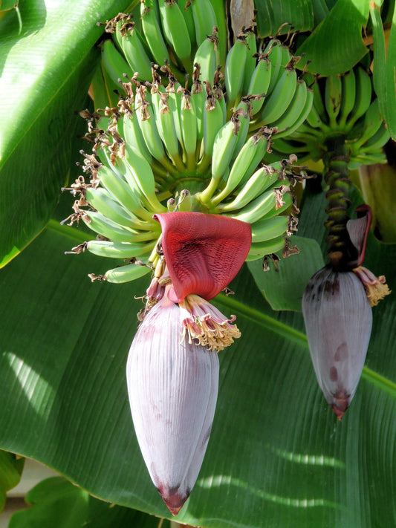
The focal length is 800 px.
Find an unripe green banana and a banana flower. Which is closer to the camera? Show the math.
Unripe green banana: at (167, 128), depth: about 106.0 cm
Banana flower: at (182, 348), depth: about 92.9 cm
Comparison: 92.9 < 106.0
Closer: banana flower
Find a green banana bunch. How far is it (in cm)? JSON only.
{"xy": [190, 138], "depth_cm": 107.4}
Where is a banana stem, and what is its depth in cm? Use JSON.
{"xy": [337, 203], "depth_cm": 129.2}
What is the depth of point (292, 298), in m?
1.370
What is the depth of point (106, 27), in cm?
113.7
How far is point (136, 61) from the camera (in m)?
1.166
